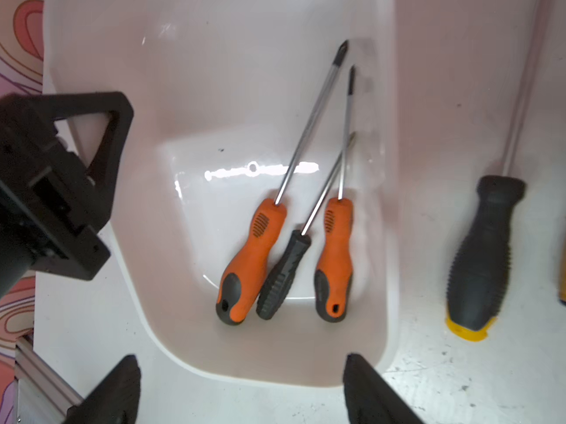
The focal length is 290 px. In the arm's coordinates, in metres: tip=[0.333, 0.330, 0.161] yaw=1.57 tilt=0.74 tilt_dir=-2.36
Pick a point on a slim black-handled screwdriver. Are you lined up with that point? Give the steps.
Slim black-handled screwdriver: pixel (281, 275)
Going straight down, the gripper lands at: (348, 291)
Error right in the picture ≈ -0.048 m
Error up in the picture ≈ 0.005 m
Picture right, in the arm's axes = (cos(yaw), sin(yaw)) = (cos(1.57), sin(1.57)) = (0.001, 1.000)
Picture up, in the arm's axes = (-sin(yaw), cos(yaw)) = (-1.000, 0.001)
Move = error right × picture right + error up × picture up = -0.048 × (0.001, 1.000) + 0.005 × (-1.000, 0.001) = (-0.005, -0.048) m
Target = tip + move = (0.333, 0.330) + (-0.005, -0.048) = (0.328, 0.282) m
Distance to move = √((-0.005)² + (-0.048)²) = 0.048 m
Lined up (within 0.02 m)? 0.048 ≥ 0.02, so no
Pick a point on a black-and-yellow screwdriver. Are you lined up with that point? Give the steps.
Black-and-yellow screwdriver: pixel (480, 255)
Going straight down, the gripper lands at: (348, 291)
Error right in the picture ≈ 0.070 m
Error up in the picture ≈ 0.028 m
Picture right, in the arm's axes = (cos(yaw), sin(yaw)) = (cos(1.57), sin(1.57)) = (0.001, 1.000)
Picture up, in the arm's axes = (-sin(yaw), cos(yaw)) = (-1.000, 0.001)
Move = error right × picture right + error up × picture up = 0.070 × (0.001, 1.000) + 0.028 × (-1.000, 0.001) = (-0.028, 0.070) m
Target = tip + move = (0.333, 0.330) + (-0.028, 0.070) = (0.305, 0.400) m
Distance to move = √((-0.028)² + 0.070²) = 0.075 m
Lined up (within 0.02 m)? 0.075 ≥ 0.02, so no
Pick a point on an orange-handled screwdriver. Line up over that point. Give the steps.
Orange-handled screwdriver: pixel (248, 260)
Going straight down, the gripper lands at: (348, 291)
Error right in the picture ≈ -0.069 m
Error up in the picture ≈ 0.016 m
Picture right, in the arm's axes = (cos(yaw), sin(yaw)) = (cos(1.57), sin(1.57)) = (0.001, 1.000)
Picture up, in the arm's axes = (-sin(yaw), cos(yaw)) = (-1.000, 0.001)
Move = error right × picture right + error up × picture up = -0.069 × (0.001, 1.000) + 0.016 × (-1.000, 0.001) = (-0.016, -0.069) m
Target = tip + move = (0.333, 0.330) + (-0.016, -0.069) = (0.317, 0.261) m
Distance to move = √((-0.016)² + (-0.069)²) = 0.071 m
Lined up before moving (within 0.02 m)? 0.071 ≥ 0.02, so no
